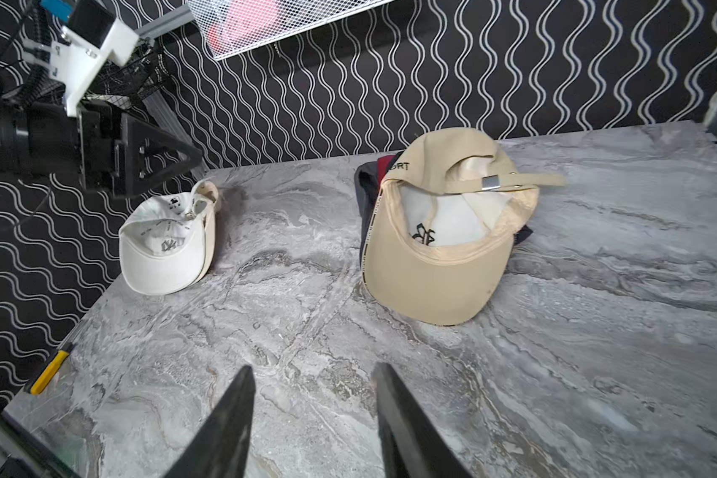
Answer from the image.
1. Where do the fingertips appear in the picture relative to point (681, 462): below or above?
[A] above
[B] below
A
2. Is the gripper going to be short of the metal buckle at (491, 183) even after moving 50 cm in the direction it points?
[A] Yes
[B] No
B
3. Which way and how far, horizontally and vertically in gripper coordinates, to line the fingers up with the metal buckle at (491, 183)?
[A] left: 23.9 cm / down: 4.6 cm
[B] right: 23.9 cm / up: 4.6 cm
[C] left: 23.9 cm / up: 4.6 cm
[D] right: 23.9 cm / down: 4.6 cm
D
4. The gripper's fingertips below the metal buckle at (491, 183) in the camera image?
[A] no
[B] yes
B
